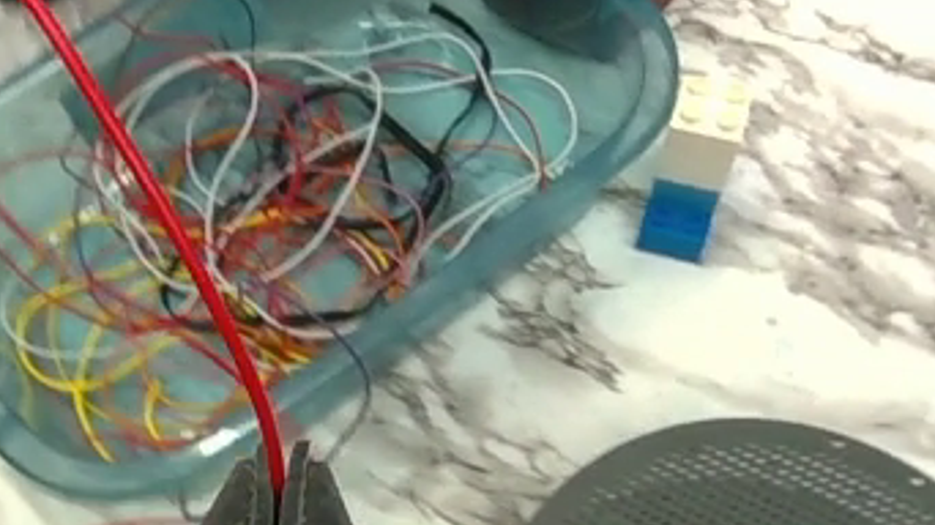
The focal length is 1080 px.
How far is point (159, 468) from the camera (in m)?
0.429
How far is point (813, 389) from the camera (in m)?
0.491
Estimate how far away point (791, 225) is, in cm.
53.3
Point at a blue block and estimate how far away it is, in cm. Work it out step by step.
Location: (679, 211)
Edge pixels: (667, 254), (687, 186)
Size in the image = √((687 - 667)² + (254 - 186)²) = 71 px
True size ≈ 3.5 cm
Depth = focal length · true size / size in the image = 1080 · 3.5 / 71 = 53.2 cm
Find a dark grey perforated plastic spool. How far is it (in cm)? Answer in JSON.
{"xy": [701, 520], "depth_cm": 40.2}
